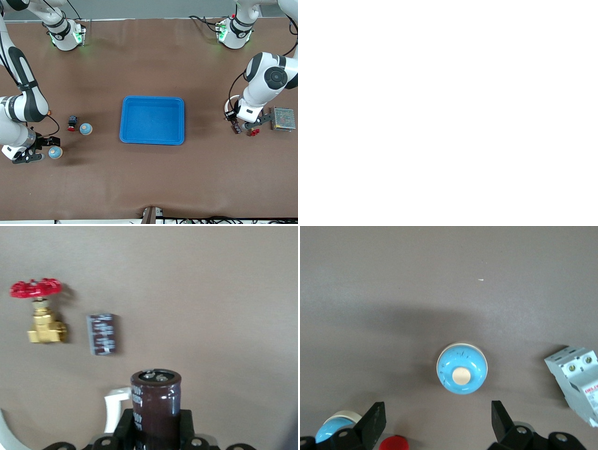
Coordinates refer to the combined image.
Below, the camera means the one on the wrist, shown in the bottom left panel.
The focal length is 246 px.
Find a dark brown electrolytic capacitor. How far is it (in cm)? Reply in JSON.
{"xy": [155, 413], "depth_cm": 13.6}
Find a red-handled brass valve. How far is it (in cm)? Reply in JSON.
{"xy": [41, 311], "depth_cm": 27.3}
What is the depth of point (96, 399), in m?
0.315
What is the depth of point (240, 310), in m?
0.300
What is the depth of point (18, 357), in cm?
30.7
